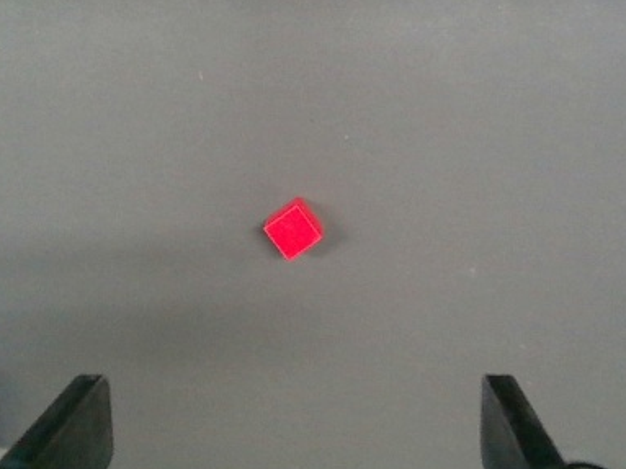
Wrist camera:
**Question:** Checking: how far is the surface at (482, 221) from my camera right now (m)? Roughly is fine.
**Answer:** 0.56

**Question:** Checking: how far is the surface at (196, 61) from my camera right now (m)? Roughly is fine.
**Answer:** 0.53

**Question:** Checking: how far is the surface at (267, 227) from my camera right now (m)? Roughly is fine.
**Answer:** 0.54

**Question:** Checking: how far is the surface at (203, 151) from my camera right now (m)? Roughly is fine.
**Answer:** 0.55

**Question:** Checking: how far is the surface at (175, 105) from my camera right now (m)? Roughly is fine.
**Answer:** 0.54

